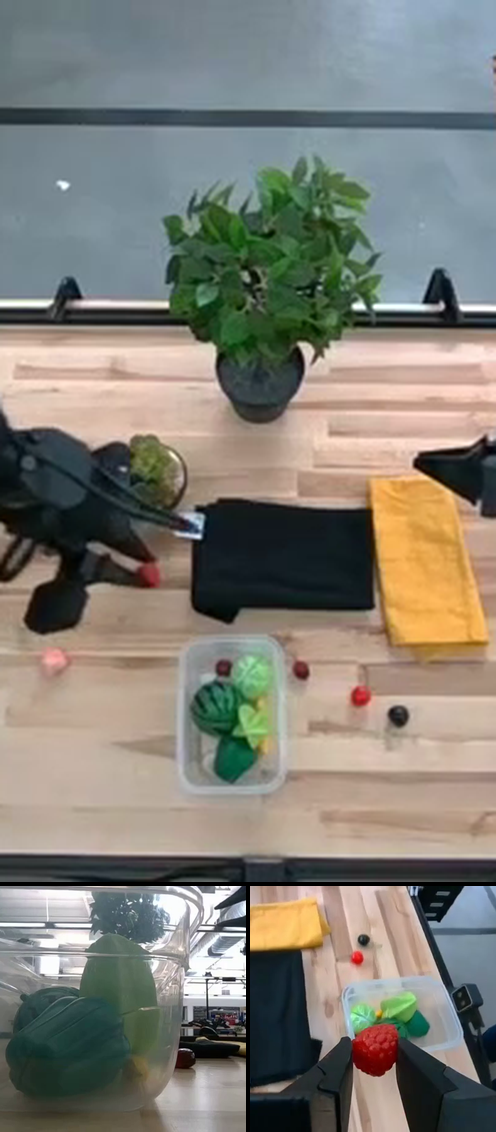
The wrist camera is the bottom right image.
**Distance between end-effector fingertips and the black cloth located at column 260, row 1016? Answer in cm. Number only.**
31.8

